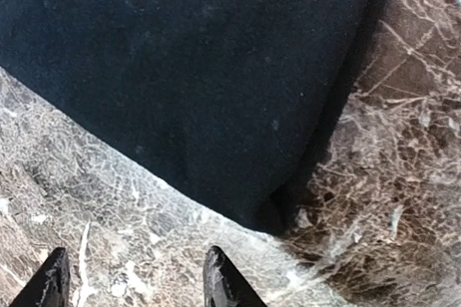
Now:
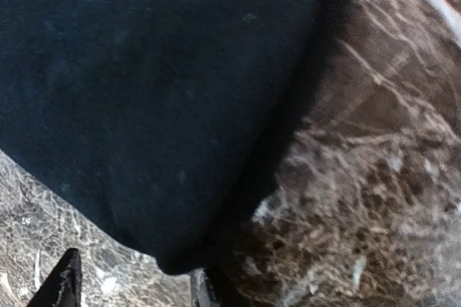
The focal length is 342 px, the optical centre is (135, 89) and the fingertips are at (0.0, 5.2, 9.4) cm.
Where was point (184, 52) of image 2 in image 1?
[261, 23]
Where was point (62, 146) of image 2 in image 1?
[137, 111]
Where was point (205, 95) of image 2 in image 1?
[283, 59]
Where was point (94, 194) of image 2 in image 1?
[168, 154]
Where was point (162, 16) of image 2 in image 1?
out of view
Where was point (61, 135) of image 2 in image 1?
[136, 101]
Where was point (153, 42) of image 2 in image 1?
[236, 15]
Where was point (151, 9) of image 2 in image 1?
out of view
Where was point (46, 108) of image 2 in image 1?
[125, 75]
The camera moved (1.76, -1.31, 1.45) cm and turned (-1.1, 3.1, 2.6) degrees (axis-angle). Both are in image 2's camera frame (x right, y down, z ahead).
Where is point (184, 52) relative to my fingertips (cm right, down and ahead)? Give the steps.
Same point in image 1: (261, 23)
Lens distortion: too large to triangulate
Estimated depth ≈ 7.7 cm
Right of the camera = (x − centre x) × depth ÷ focal length = (184 − 135) × 7.7 ÷ 342 = 1.1 cm
Down from the camera = (y − centre y) × depth ÷ focal length = (52 − 89) × 7.7 ÷ 342 = -0.8 cm
Offset = (right, down, depth) − fingertips = (1.1, -0.8, 7.7) − (0.0, 5.2, 9.4) = (1.1, -6.0, -1.7) cm
Is that point where the fingertips would close? no
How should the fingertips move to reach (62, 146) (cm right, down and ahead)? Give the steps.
Same point in image 1: (137, 111)
Lens distortion: small
Without the rotation = (137, 111) rotated by (1.1, -3.1, -2.6) degrees = (119, 105)
Shift in x = 119 − 62 = 57 px
Pixels from centre = 119 − 135 = -16 px
Depth = (focal length × move right − pixels from centre × move ahead) ÷ shift = (342 × 1.76 − (-16) × 1.45) ÷ 57 = (601.92 − (-23.2)) ÷ 57 = 625.12 ÷ 57 = 11.0 cm
Right of the camera = (x − centre x) × depth ÷ focal length = (62 − 135) × 11.0 ÷ 342 = -2.3 cm
Down from the camera = (y − centre y) × depth ÷ focal length = (146 − 89) × 11.0 ÷ 342 = 1.8 cm
Offset = (right, down, depth) − fingertips = (-2.3, 1.8, 11.0) − (0.0, 5.2, 9.4) = (-2.3, -3.4, 1.6) cm
Is that point where the fingertips would close? no
